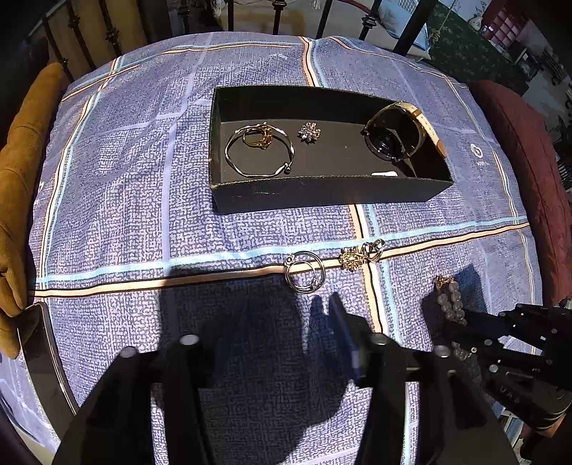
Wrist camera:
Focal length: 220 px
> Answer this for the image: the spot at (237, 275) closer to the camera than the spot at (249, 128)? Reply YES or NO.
YES
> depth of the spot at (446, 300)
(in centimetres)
15 cm
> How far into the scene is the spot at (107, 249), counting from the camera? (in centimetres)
12 cm
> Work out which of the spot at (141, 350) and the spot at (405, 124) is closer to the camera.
the spot at (141, 350)
